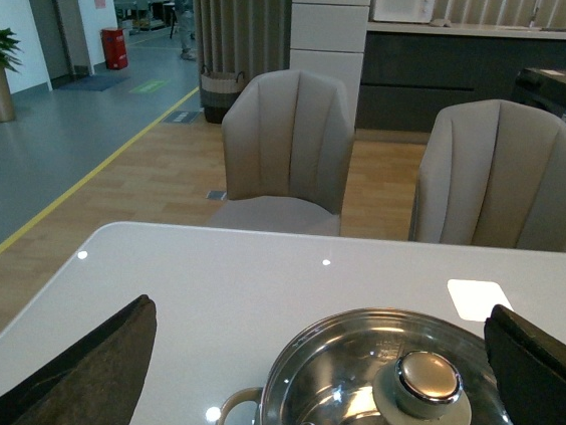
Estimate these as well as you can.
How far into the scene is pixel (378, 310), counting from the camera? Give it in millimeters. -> Approximately 398 millimeters.
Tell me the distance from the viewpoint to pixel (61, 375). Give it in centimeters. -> 6.9 centimeters or so.
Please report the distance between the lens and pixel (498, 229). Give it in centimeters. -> I'd estimate 120.8 centimeters.
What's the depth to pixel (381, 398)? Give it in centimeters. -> 28.1 centimeters or so.
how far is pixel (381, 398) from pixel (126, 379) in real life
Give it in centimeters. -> Close to 24.4 centimeters.
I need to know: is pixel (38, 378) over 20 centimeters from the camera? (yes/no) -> No
